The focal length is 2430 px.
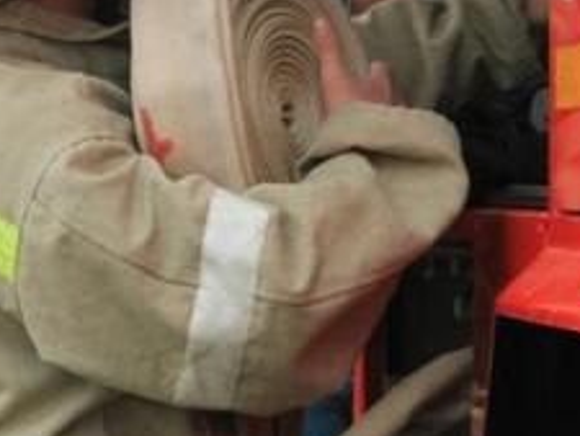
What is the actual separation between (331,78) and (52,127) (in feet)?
1.31

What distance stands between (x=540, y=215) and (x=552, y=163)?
79 mm

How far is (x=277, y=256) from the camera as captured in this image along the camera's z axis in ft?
8.60

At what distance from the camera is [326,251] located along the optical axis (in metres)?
2.64

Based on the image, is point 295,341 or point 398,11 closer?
point 295,341

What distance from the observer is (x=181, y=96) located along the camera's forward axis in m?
2.78

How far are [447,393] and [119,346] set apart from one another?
0.61 m

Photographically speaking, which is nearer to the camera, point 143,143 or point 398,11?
point 143,143

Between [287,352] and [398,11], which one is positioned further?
[398,11]

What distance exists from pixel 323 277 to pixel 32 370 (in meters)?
0.39

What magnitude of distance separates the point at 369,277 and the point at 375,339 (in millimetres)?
1058

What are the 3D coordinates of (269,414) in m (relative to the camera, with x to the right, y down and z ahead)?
(-0.02, 0.22, 2.74)

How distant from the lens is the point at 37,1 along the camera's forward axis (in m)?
3.04

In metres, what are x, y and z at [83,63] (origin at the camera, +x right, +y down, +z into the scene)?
(-0.26, -0.20, 3.06)

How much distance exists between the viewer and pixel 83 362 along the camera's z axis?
266cm

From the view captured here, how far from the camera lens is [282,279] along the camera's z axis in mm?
2616

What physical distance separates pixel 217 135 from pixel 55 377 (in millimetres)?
337

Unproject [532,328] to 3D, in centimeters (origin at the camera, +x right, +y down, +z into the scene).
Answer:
(27, 12, 269)

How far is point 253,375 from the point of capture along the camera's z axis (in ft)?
8.74

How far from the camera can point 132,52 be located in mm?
2879

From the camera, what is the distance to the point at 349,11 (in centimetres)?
341
